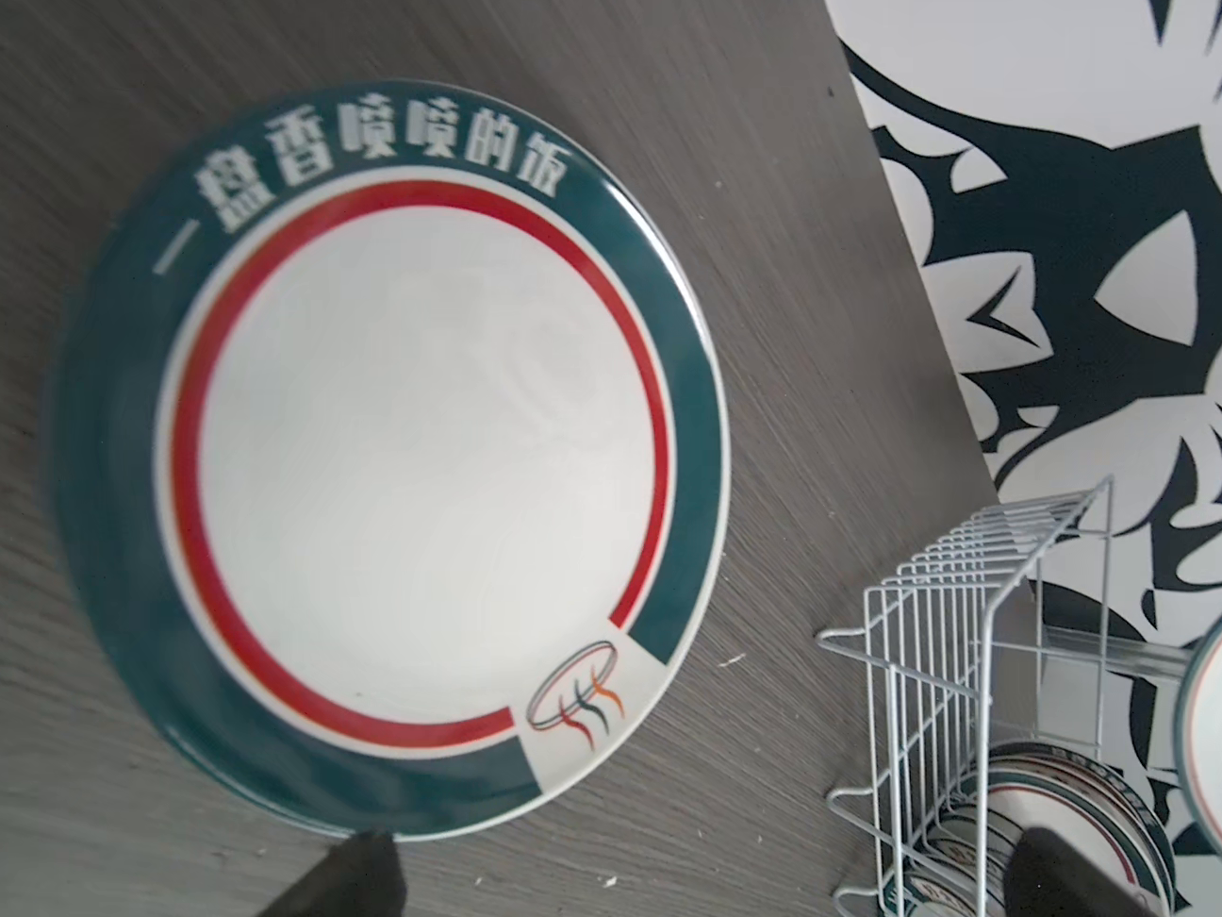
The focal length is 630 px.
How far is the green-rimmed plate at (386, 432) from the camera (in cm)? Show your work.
Real span ≈ 19.3 cm
Opposite edges: (81, 595), (704, 324)
Span in the image = √((704 − 81)² + (595 − 324)²) = 679 px
Depth = focal length × real span ÷ span in the image = 630 × 19.3 ÷ 679 = 17.9 cm
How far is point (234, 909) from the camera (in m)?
0.18
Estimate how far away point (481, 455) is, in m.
0.20
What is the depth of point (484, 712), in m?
0.20
